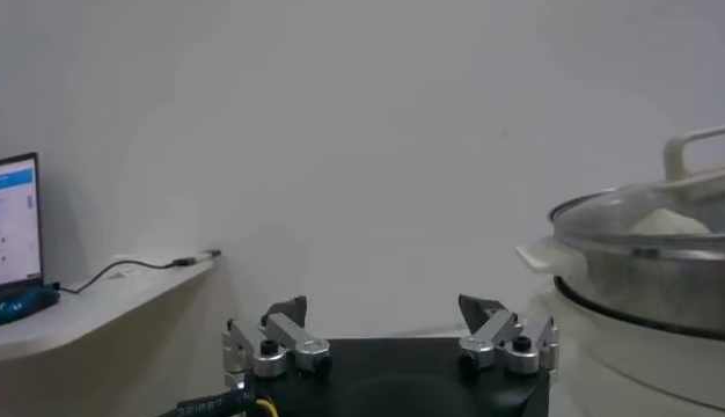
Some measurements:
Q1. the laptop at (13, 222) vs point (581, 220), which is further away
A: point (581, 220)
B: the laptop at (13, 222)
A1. B

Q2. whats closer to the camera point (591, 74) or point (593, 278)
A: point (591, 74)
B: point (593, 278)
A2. B

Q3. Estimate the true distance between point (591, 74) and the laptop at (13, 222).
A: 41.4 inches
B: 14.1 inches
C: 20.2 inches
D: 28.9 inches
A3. A

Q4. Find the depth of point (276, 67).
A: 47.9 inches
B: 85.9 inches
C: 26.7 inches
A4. C

